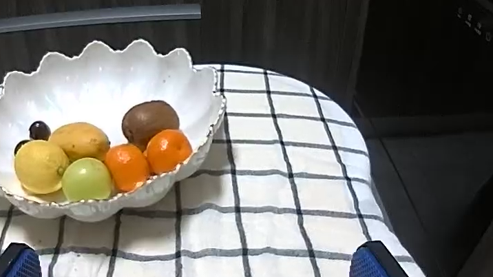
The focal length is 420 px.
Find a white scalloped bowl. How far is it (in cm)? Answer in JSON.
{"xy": [93, 86], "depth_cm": 55.0}
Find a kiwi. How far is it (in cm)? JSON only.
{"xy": [151, 117], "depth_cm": 44.6}
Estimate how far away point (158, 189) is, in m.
0.360
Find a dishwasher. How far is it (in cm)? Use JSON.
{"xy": [469, 36], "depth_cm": 52.9}
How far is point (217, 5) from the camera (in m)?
0.968
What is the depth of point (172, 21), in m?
0.992
